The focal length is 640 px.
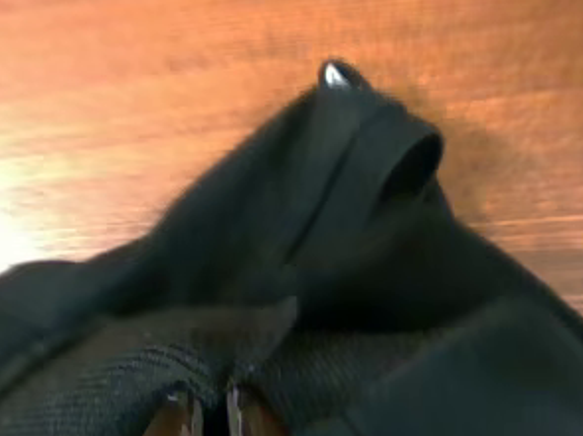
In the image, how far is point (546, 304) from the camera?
0.210 metres

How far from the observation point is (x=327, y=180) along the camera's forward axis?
21.6 centimetres

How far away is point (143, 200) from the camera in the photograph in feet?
0.809

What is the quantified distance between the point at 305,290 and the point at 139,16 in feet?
0.451

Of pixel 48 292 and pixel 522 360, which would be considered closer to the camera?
pixel 522 360

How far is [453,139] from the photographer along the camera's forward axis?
9.17 inches

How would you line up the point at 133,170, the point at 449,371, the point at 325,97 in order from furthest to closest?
the point at 133,170, the point at 325,97, the point at 449,371

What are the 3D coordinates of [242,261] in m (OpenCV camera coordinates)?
(-0.018, 0.015, 0.224)

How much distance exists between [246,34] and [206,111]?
3.5 cm

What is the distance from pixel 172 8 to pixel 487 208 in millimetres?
147

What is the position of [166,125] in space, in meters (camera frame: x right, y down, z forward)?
(-0.050, -0.037, 0.251)

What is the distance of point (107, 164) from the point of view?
9.91 inches

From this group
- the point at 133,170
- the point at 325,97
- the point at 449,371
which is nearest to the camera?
the point at 449,371

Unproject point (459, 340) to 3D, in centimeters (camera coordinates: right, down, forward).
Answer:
(4.9, 3.6, 19.9)

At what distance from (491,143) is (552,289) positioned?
0.053 m

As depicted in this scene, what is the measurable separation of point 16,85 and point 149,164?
0.075 meters

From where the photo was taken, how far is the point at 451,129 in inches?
9.20

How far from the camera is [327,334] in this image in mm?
210

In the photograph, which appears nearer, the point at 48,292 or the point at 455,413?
the point at 455,413

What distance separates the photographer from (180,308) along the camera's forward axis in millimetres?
227

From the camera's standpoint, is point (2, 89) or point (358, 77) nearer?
point (358, 77)

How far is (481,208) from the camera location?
22.7cm

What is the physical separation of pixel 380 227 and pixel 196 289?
0.067 meters
